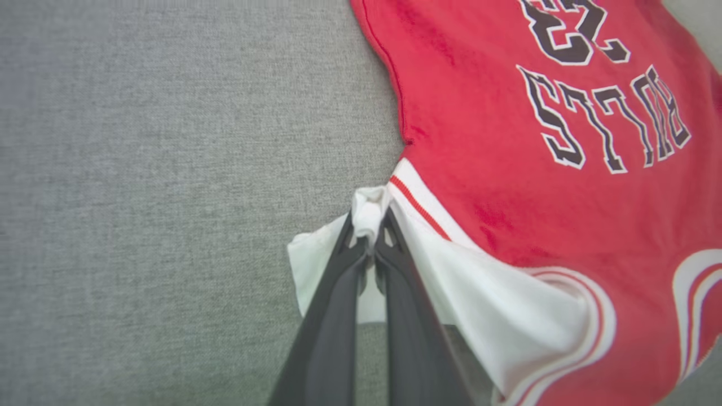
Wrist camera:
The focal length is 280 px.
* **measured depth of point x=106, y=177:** 11 centimetres.
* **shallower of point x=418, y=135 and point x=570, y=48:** Point x=418, y=135.
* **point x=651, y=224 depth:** 15 centimetres.
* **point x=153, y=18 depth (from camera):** 13 centimetres.
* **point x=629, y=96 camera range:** 18 centimetres.
